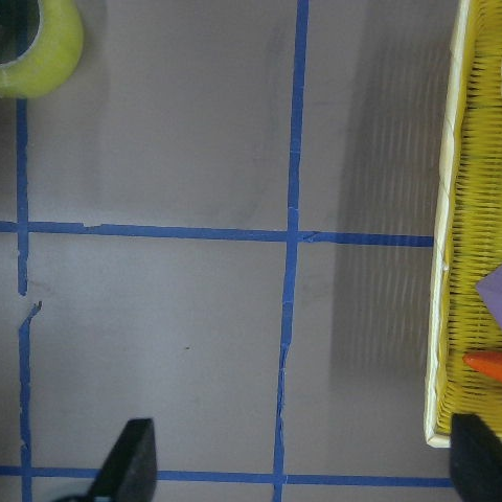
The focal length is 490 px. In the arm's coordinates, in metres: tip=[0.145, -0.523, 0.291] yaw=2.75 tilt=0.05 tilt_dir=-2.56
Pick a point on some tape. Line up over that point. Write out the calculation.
Tape: pixel (39, 70)
Spot straight below the gripper: (270, 296)
Error right in the image ≈ -0.180 m
Error up in the image ≈ 0.193 m
Image right, in the arm's axes = (cos(yaw), sin(yaw)) = (cos(2.75), sin(2.75)) = (-0.924, 0.382)
Image up, in the arm's axes = (-sin(yaw), cos(yaw)) = (-0.382, -0.924)
Move = error right × image right + error up × image up = -0.180 × (-0.924, 0.382) + 0.193 × (-0.382, -0.924) = (0.093, -0.247) m
Target = tip + move = (0.145, -0.523) + (0.093, -0.247) = (0.238, -0.770) m
Length of the move = √(0.093² + (-0.247)²) = 0.264 m
Lined up already (within 0.02 m)? 0.264 ≥ 0.02, so no
